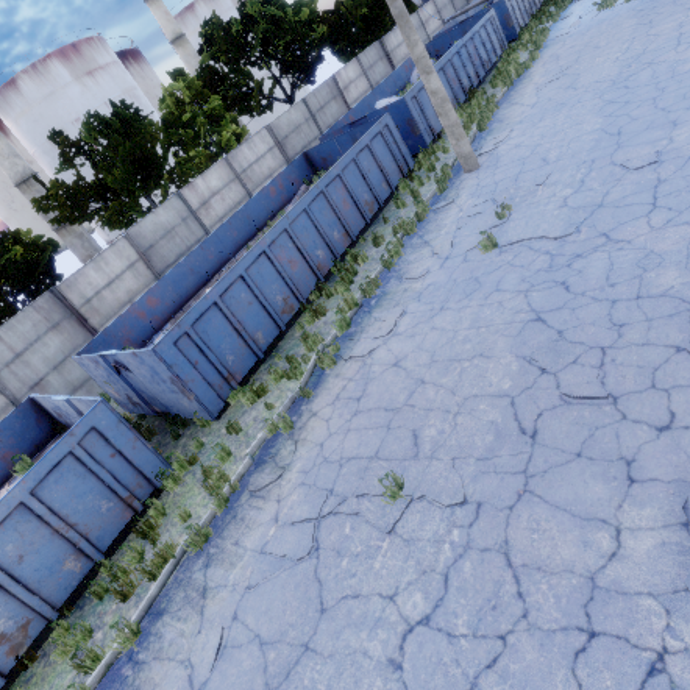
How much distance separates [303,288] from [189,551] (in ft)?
22.7

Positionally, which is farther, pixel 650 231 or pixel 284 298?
pixel 284 298

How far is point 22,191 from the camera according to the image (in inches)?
1649

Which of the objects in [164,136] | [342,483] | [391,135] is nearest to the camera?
[342,483]

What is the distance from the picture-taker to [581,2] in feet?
81.4

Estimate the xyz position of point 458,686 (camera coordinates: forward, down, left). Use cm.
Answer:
(514, 315, -105)

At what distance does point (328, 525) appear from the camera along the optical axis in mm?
7420

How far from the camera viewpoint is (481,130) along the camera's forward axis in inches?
669

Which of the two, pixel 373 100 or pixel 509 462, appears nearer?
pixel 509 462

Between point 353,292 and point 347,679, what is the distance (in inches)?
334

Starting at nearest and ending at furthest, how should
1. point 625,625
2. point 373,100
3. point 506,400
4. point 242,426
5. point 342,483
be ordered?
point 625,625 < point 506,400 < point 342,483 < point 242,426 < point 373,100

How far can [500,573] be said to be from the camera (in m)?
5.68

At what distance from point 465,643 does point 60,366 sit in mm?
14103

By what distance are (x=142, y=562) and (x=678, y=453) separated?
7.59 meters

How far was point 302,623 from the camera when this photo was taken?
21.3 feet

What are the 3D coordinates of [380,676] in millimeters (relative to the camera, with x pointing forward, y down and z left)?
(5574, 3345, -347)

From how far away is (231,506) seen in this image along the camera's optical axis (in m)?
8.85

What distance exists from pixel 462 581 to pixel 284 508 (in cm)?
320

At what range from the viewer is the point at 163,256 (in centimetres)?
1769

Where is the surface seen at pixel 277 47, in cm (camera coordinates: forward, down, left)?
(2626, -1681, 383)

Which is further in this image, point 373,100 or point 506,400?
point 373,100

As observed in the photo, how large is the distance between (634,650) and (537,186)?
9.77 m

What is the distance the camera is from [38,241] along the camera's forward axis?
19247mm
